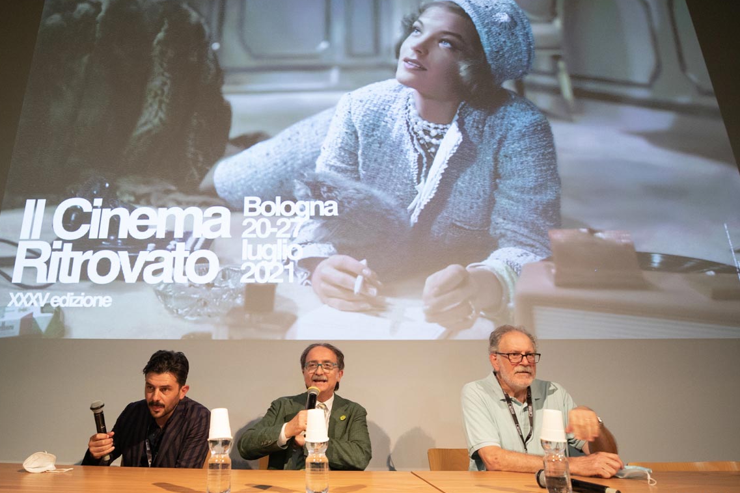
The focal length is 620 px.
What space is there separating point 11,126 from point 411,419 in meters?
2.98

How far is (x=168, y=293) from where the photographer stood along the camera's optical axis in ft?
11.3

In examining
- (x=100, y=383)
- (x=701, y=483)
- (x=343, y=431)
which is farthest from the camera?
(x=100, y=383)

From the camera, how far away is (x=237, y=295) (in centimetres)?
344

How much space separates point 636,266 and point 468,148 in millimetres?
1156

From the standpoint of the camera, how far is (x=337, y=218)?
3.54m

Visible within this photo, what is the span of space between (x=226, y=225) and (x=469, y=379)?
5.30 ft

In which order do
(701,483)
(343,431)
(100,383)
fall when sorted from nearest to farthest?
(701,483)
(343,431)
(100,383)

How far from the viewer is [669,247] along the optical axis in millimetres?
3501

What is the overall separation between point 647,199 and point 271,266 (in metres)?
2.20

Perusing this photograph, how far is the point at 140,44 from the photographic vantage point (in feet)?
12.8

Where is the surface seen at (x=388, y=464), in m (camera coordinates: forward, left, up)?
(3.35, -0.10, -1.18)

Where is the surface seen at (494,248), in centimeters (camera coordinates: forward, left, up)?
(349, -70, -1)

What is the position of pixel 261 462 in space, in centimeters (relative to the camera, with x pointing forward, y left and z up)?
(287, 50, -100)

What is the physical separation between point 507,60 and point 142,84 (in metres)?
2.25

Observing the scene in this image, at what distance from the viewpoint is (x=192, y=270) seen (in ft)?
11.4

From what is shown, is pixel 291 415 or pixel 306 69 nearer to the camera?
pixel 291 415

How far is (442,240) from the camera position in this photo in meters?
3.49

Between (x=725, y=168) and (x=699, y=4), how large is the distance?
1.18 m

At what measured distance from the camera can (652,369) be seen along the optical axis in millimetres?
3428

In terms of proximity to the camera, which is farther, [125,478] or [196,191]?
[196,191]

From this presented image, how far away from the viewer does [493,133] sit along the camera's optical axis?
3652mm

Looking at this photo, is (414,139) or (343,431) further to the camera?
(414,139)
